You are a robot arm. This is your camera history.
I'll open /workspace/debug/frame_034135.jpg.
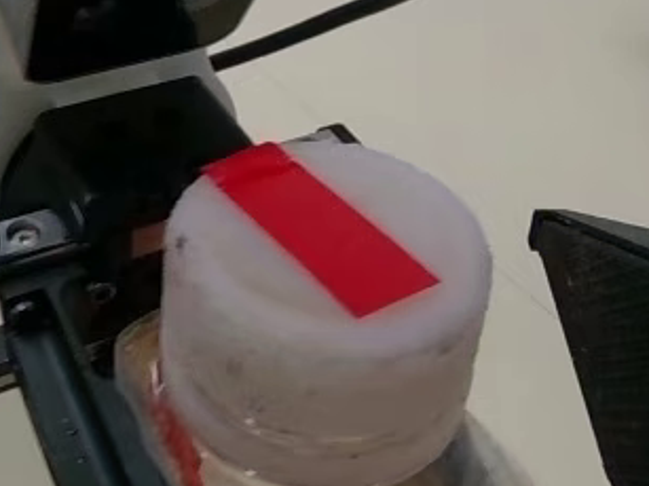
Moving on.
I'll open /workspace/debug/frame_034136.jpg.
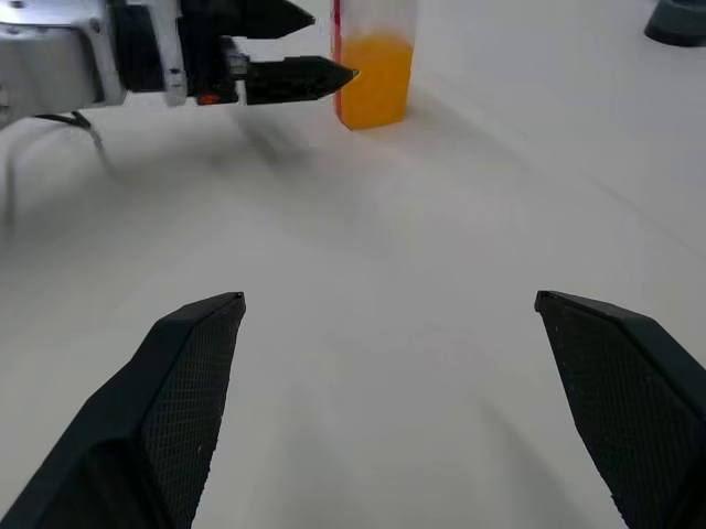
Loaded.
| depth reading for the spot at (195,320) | 7.8 centimeters. |
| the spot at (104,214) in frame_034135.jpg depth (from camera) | 13.7 centimeters. |
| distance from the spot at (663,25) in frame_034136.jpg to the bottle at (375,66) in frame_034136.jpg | 36.5 centimeters. |
